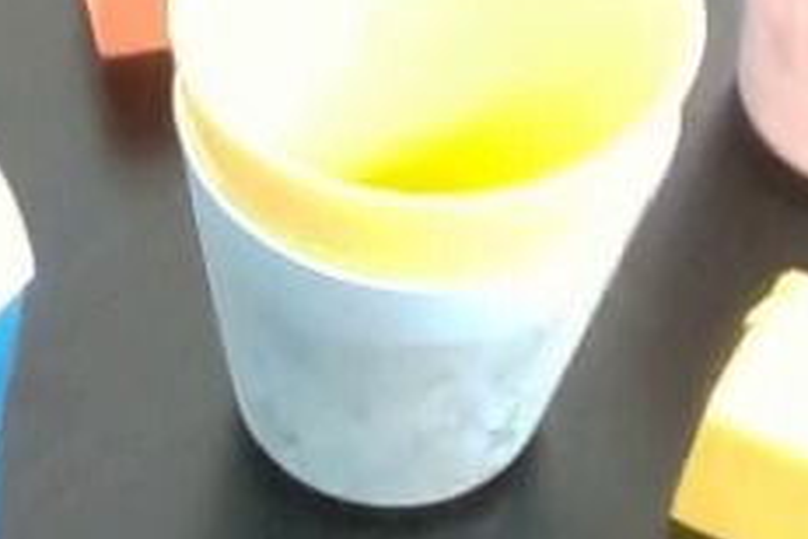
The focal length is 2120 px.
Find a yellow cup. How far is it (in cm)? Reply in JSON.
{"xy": [435, 22], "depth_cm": 35.5}
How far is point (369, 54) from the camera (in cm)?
35.9
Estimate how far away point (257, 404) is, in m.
0.381
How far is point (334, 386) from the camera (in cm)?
35.0
